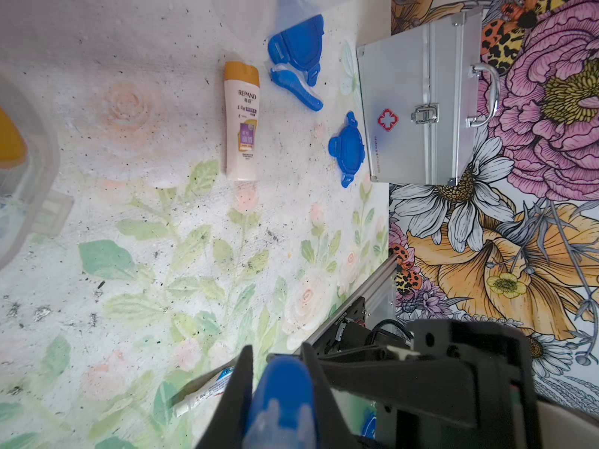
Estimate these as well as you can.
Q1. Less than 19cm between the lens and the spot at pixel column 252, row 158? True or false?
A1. false

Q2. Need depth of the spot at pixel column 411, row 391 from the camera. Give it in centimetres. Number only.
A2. 10.3

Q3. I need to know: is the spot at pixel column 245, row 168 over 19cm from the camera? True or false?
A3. true

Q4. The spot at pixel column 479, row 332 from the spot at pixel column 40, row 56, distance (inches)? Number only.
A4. 12.3

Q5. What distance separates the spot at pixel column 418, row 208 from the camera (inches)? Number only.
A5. 27.5

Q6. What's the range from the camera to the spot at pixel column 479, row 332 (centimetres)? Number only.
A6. 12.5

